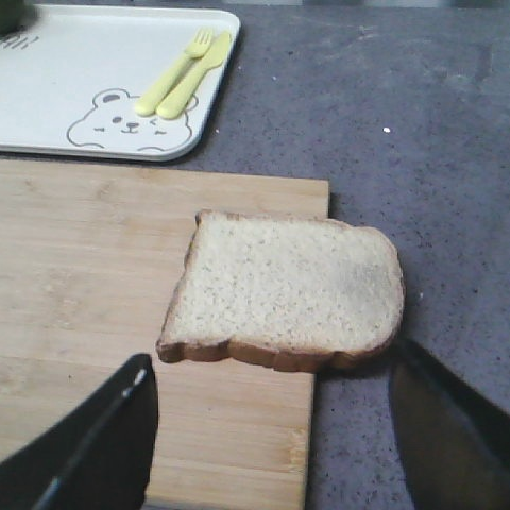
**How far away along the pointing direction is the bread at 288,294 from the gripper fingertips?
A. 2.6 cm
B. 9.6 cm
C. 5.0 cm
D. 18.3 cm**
D. 18.3 cm

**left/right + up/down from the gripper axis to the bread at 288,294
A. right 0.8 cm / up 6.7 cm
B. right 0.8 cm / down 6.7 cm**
B. right 0.8 cm / down 6.7 cm

